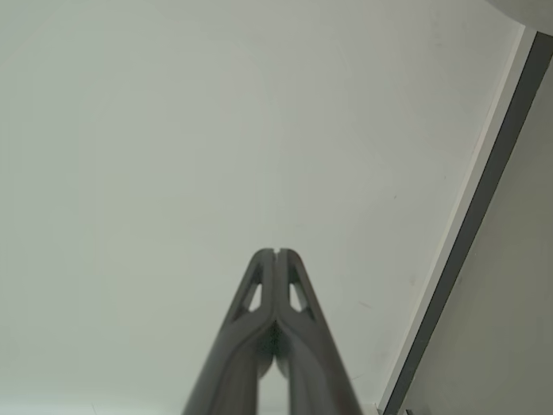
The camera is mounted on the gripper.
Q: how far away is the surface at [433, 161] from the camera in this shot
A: It's about 71.1 centimeters away.
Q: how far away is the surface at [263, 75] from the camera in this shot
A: It's about 63.1 centimeters away.
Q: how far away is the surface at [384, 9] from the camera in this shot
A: It's about 59.7 centimeters away.
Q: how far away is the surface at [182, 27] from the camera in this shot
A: It's about 59.6 centimeters away.
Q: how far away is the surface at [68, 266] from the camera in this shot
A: It's about 77.4 centimeters away.
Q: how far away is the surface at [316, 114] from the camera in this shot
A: It's about 66.2 centimeters away.
